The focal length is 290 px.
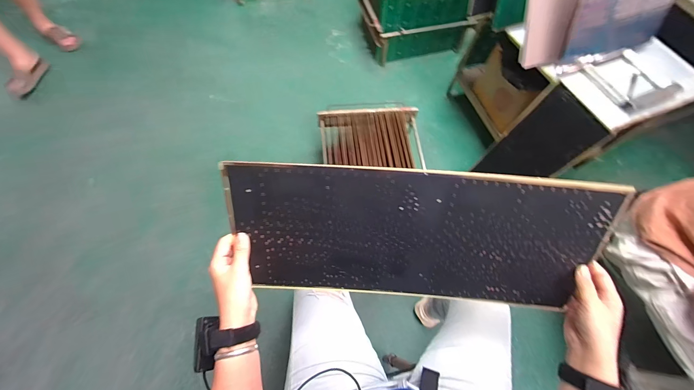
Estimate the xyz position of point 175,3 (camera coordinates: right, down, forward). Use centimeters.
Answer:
(-101.6, -113.3, 173.1)

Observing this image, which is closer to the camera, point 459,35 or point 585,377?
point 585,377

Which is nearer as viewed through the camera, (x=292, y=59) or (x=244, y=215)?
(x=244, y=215)

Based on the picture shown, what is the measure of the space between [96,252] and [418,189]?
138.2 cm

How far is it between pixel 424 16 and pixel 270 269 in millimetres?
1444

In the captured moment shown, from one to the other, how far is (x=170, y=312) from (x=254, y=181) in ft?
2.76

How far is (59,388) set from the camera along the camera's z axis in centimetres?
91.5

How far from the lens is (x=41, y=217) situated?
1.19 m

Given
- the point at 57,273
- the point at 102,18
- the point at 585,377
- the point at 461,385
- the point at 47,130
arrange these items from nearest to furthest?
the point at 585,377
the point at 461,385
the point at 57,273
the point at 47,130
the point at 102,18

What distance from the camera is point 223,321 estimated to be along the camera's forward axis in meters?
0.39

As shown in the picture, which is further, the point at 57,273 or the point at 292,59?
the point at 292,59

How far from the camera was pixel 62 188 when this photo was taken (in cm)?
122.6

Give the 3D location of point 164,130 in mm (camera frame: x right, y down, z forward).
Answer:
(-862, -308, 1388)

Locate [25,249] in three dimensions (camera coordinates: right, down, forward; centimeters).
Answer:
(-125.2, 21.1, 114.1)

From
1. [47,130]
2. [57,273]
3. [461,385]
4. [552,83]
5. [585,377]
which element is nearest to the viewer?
[585,377]

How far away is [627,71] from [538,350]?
0.92 meters

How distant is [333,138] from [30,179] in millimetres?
1271

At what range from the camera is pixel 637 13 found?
84.7 centimetres

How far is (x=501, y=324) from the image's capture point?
612 mm

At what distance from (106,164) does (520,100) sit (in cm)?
168.5

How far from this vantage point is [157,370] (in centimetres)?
91.0

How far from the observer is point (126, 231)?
1239 mm

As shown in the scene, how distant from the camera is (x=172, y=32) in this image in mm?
1695
